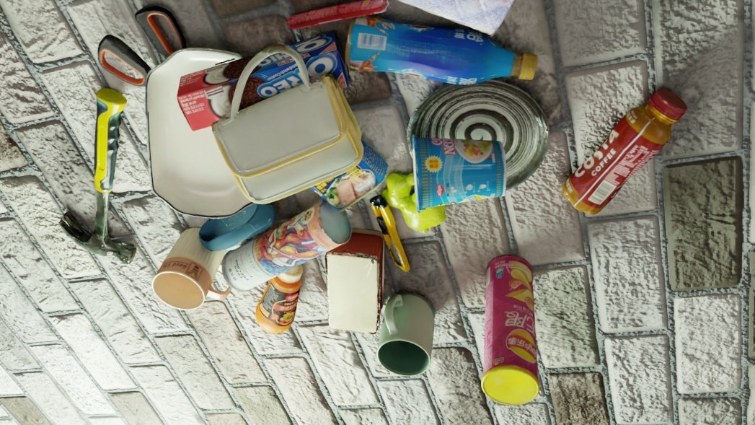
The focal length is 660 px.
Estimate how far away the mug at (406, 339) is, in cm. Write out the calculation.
Edge pixels: (410, 292), (402, 375)
Actual size across the view ≈ 12.9 cm
Size in pixels = √((410 − 402)² + (375 − 292)²) = 83 px
Depth = focal length × actual size / size in pixels = 660 × 12.9 / 83 = 102.6 cm
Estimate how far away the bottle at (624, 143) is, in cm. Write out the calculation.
Edge pixels: (571, 203), (678, 96)
Actual size across the view ≈ 18.5 cm
Size in pixels = √((678 − 571)² + (203 − 96)²) = 151 px
Depth = focal length × actual size / size in pixels = 660 × 18.5 / 151 = 80.9 cm
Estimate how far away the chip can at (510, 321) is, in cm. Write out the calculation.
Edge pixels: (510, 255), (510, 405)
Actual size across the view ≈ 20.6 cm
Size in pixels = 405 − 255 = 150 px
Depth = focal length × actual size / size in pixels = 660 × 20.6 / 150 = 90.6 cm
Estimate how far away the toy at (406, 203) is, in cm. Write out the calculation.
Edge pixels: (388, 174), (439, 224)
Actual size across the view ≈ 10.0 cm
Size in pixels = √((439 − 388)² + (224 − 174)²) = 71 px
Depth = focal length × actual size / size in pixels = 660 × 10.0 / 71 = 93.0 cm
